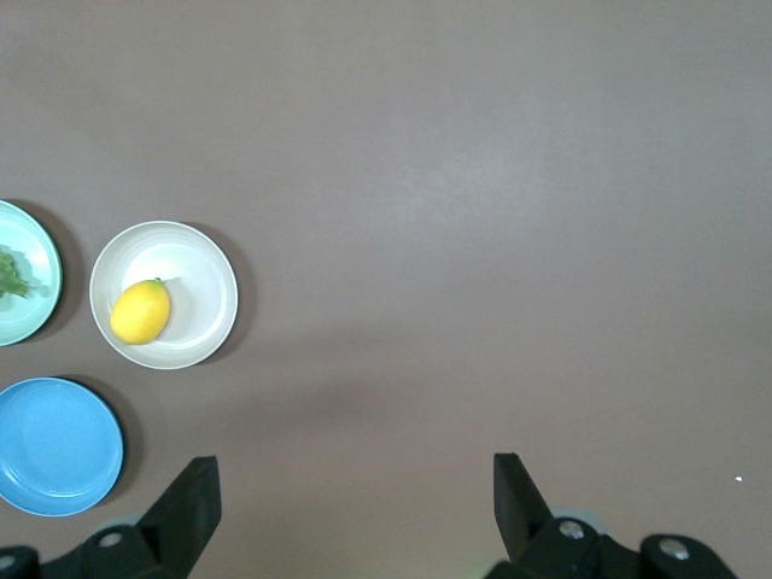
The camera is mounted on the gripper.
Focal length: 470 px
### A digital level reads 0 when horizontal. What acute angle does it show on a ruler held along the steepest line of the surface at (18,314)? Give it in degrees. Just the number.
7

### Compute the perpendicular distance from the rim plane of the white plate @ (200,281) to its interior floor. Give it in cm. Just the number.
1.3

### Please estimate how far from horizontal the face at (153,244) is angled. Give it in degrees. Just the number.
8

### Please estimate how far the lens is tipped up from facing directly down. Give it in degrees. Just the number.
5

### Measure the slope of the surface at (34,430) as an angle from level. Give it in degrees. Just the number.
0

